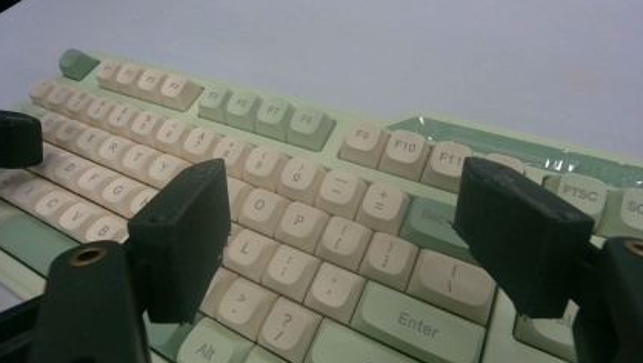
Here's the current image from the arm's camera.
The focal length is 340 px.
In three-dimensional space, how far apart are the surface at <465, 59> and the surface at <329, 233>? It's about 169 mm.
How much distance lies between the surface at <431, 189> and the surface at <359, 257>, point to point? It comes to 42 mm.
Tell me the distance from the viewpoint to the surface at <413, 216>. Maybe 126 mm.
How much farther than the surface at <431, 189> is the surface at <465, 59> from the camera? Just about 89 mm.
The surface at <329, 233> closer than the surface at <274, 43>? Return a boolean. True
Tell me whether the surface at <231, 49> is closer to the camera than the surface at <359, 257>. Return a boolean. False
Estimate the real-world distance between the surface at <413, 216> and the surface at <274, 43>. ~200 mm
